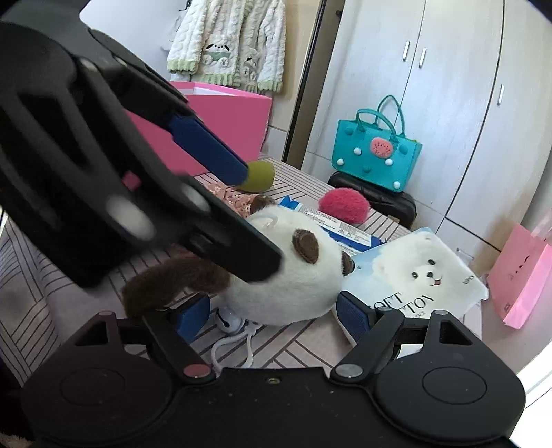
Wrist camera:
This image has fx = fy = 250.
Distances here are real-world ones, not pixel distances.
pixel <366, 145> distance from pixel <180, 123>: 85.8 cm
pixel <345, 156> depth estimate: 89.8 cm
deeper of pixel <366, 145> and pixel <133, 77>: pixel <366, 145>
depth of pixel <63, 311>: 12.6 cm
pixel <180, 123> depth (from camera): 12.2 cm
